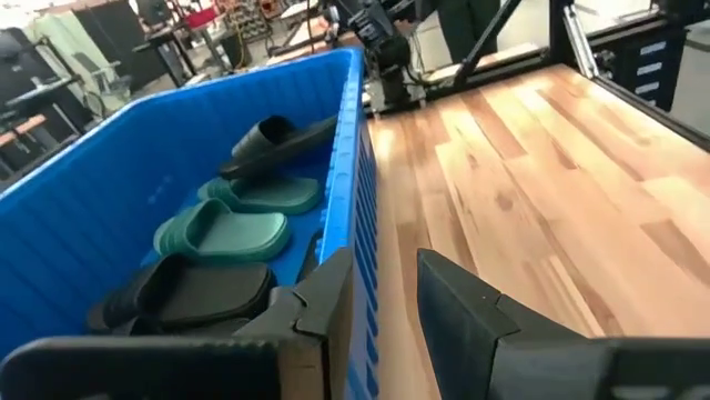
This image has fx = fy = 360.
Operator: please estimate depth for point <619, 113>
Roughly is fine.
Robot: 560 mm
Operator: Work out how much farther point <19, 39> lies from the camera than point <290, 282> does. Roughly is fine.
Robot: 3484 mm
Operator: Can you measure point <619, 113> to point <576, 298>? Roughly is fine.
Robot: 365 mm
